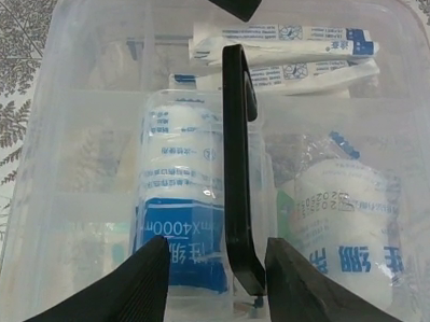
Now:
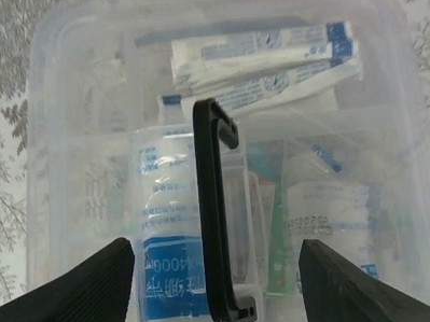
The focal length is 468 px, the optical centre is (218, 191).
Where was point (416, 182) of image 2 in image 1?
out of view
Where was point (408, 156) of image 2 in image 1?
[428, 152]
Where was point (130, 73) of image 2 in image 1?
[146, 45]
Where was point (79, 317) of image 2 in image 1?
on the gripper
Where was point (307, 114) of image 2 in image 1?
[326, 103]
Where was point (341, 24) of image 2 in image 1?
[359, 30]
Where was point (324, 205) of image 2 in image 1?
[346, 183]
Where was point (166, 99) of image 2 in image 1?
[179, 78]
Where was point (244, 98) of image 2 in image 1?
[261, 82]
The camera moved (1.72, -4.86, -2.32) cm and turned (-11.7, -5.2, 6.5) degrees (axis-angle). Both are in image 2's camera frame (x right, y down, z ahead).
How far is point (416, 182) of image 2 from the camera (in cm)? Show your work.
Match in image 1: out of view, so can't triangulate
Estimated depth: about 19.1 cm
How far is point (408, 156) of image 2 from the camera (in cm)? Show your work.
Match in image 1: (428, 152)
Lens distortion: small
With the camera's turn undone = (428, 152) rotated by (11.7, 5.2, -6.5) degrees = (480, 20)
Shift in y = 20 - 156 = -136 px
Pixels from centre = 20 - 191 = -171 px
Depth = (focal length * move down - pixels from centre * move ahead) / shift = (468 * (-4.86) - (-171) * (-2.32)) / (-136) = (-2274.48 - 396.72) / (-136) = -2671.2 / (-136) = 19.6 cm
